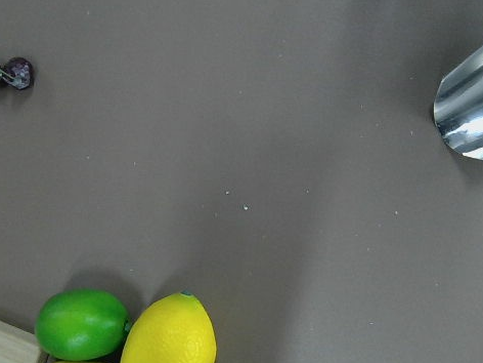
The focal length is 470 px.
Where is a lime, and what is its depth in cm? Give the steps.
Pixel: (83, 324)
Opposite edges: (35, 325), (129, 325)
Size in pixels = 129 - 35 = 94 px
Physical size ≈ 6.7 cm
Depth = focal length * physical size / size in pixels = 470 * 6.7 / 94 = 33.5 cm
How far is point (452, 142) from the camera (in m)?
0.358
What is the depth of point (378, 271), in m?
0.367
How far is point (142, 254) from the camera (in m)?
0.390
